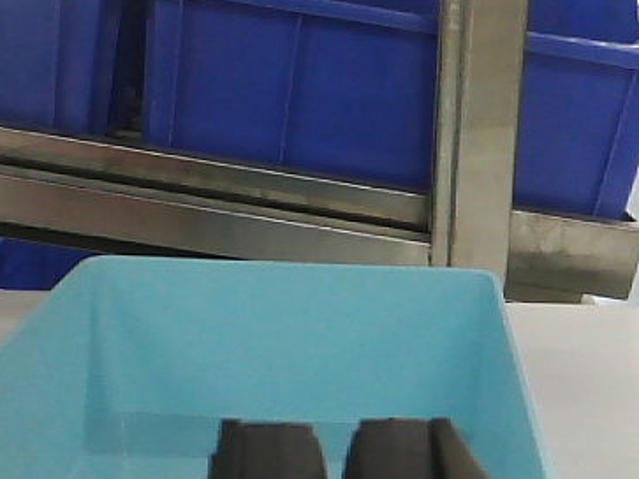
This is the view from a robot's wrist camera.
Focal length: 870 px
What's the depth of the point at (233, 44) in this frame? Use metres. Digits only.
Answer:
0.737
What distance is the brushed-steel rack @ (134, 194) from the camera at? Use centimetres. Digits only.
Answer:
73.2
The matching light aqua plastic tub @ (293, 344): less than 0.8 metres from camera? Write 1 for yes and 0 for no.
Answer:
1
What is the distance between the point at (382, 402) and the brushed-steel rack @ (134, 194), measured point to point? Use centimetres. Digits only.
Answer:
32.7
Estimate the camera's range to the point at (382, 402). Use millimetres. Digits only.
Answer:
503
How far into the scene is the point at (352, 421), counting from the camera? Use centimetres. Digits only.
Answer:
51.2
